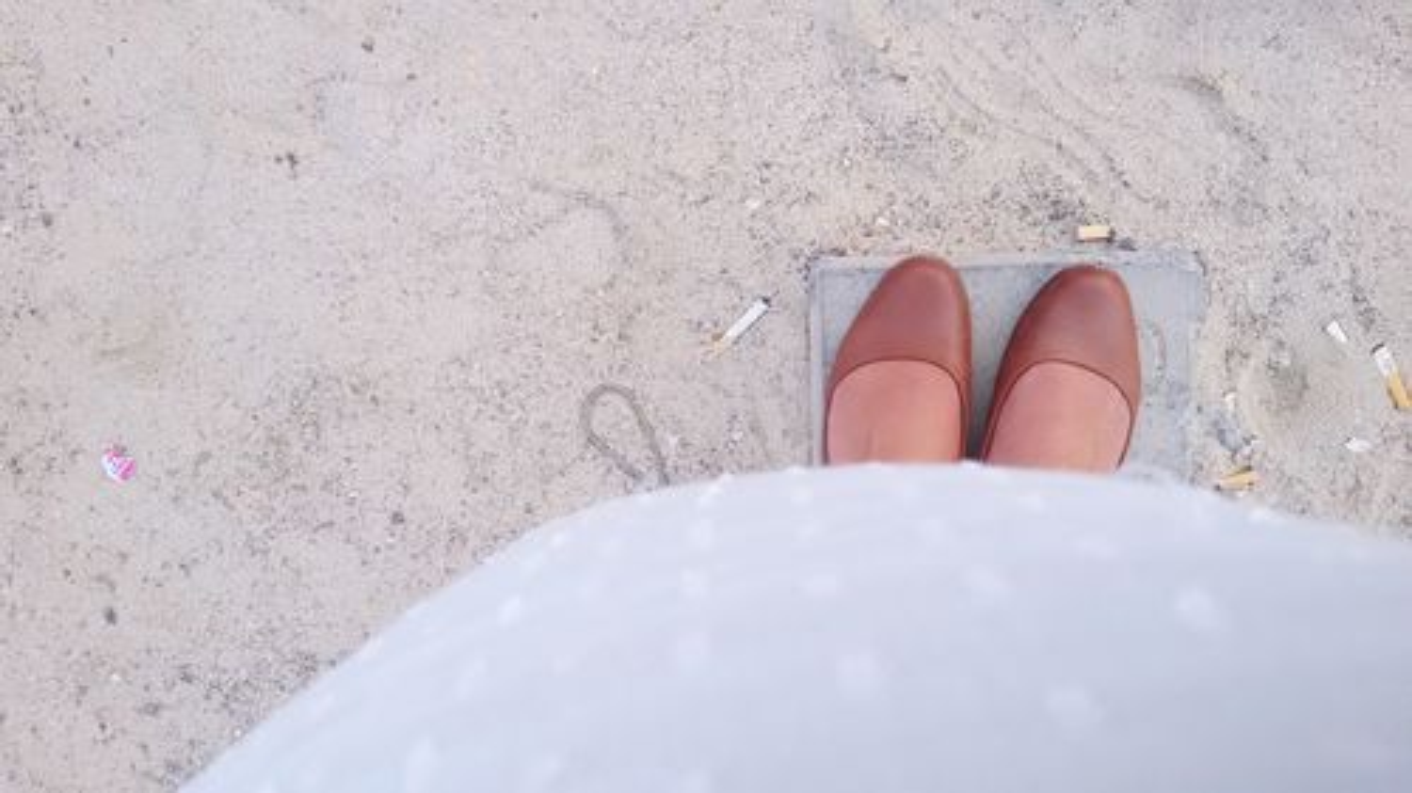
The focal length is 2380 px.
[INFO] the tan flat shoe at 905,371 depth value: 5 feet
